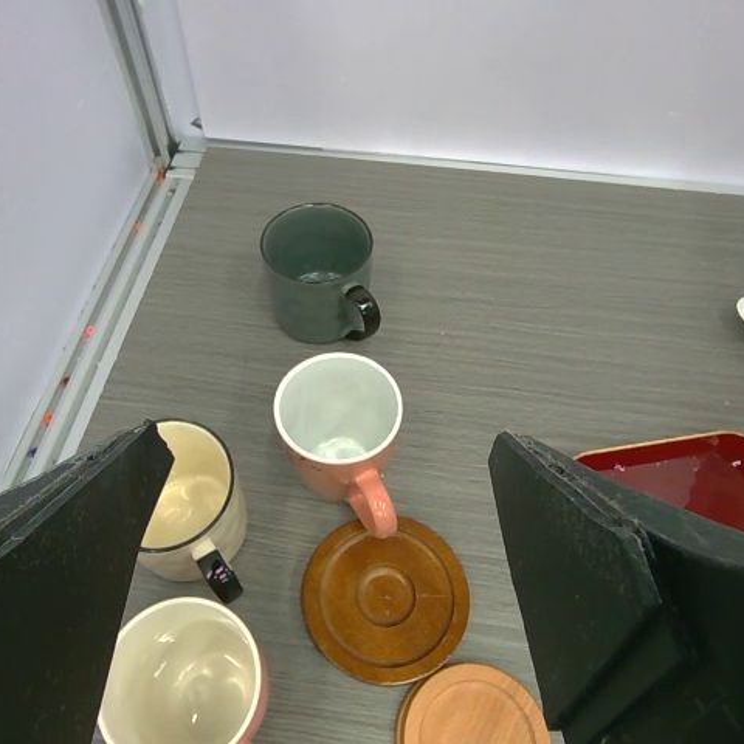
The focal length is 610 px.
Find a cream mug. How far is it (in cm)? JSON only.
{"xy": [189, 493], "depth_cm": 44.4}
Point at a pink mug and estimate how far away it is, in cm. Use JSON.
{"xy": [338, 419], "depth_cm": 44.9}
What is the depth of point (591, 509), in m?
0.096
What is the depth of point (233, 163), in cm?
67.0
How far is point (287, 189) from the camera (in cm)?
64.5
